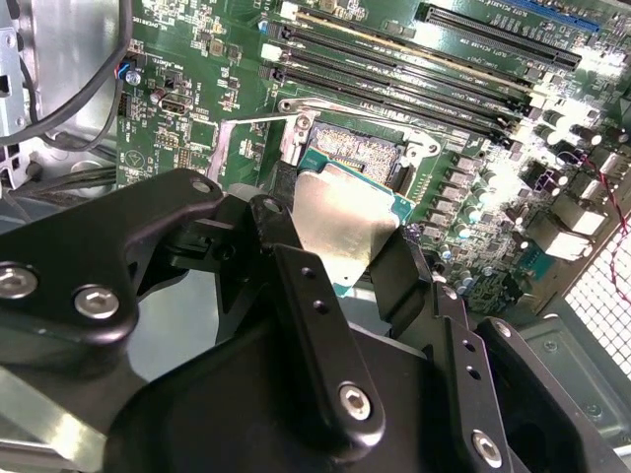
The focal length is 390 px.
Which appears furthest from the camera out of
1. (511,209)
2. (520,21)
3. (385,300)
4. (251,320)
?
(511,209)

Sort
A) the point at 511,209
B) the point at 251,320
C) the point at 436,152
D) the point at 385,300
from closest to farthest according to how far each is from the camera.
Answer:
the point at 251,320 → the point at 385,300 → the point at 436,152 → the point at 511,209

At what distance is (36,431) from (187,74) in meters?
0.20

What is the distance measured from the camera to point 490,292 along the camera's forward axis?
0.31 meters

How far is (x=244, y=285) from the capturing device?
0.334ft

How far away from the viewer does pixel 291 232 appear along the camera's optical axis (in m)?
0.10

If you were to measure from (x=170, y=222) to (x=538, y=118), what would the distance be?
0.23 meters

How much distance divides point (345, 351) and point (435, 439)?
25 millimetres

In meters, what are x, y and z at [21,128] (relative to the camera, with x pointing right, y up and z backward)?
(-0.123, 0.044, -0.162)

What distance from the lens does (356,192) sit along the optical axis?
0.14 m

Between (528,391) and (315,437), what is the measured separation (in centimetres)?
6.5

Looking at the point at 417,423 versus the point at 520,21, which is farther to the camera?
the point at 520,21

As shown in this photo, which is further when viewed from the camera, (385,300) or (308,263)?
(385,300)

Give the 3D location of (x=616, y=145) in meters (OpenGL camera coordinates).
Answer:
(0.184, 0.054, -0.234)

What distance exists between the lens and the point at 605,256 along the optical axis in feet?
0.78

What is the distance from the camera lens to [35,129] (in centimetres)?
16.9

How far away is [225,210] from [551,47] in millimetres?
205

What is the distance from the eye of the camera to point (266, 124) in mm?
235

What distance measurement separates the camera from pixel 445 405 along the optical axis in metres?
0.08

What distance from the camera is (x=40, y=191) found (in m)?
0.26

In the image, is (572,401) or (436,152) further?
(436,152)

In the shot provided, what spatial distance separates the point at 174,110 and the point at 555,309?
0.28 m

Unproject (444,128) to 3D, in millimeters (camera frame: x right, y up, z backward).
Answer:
(79, 64, -236)
